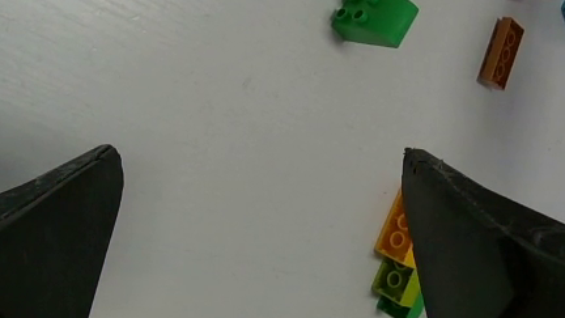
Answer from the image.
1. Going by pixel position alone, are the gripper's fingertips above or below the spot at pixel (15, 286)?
In the picture, the gripper's fingertips are above the spot at pixel (15, 286).
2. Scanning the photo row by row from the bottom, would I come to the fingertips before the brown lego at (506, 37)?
Yes.
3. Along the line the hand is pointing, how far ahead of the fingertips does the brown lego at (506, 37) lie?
I'd say 272 mm.
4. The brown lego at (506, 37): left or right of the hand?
Right, judging by the image.
